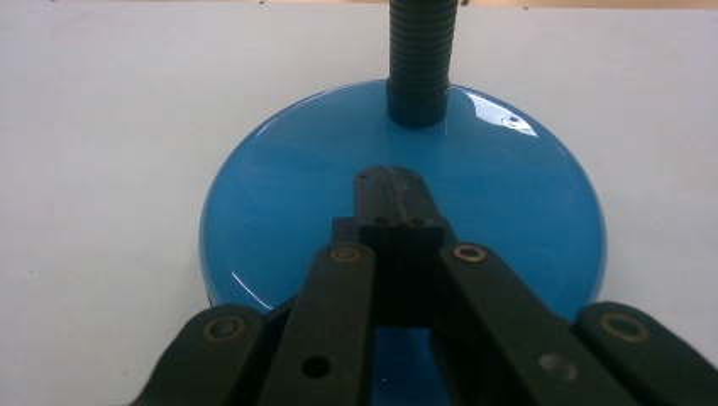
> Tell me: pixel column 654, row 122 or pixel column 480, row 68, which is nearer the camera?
pixel column 654, row 122
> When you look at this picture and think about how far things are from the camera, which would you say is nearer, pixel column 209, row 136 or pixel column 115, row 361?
pixel column 115, row 361
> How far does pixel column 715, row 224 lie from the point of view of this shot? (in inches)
~5.4in
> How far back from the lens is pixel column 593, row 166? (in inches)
~6.2in
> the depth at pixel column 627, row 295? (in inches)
~4.7in
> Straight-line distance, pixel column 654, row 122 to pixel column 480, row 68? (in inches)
~3.5in
